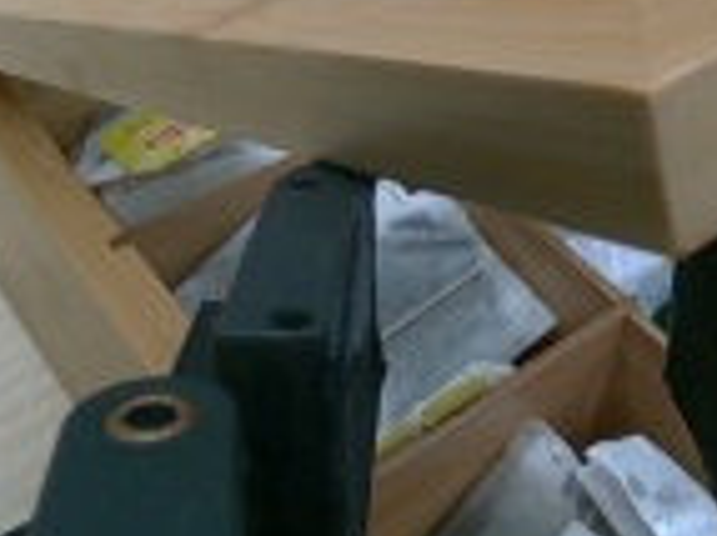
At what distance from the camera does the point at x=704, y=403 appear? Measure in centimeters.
8.7 cm from the camera.

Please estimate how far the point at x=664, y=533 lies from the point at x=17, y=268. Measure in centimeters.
roughly 16.0 cm

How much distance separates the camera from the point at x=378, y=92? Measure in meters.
Somewhere near 0.083 m.

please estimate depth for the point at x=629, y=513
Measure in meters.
That's 0.181 m.

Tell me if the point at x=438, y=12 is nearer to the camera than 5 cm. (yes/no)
No.

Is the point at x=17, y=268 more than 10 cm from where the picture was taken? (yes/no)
Yes.

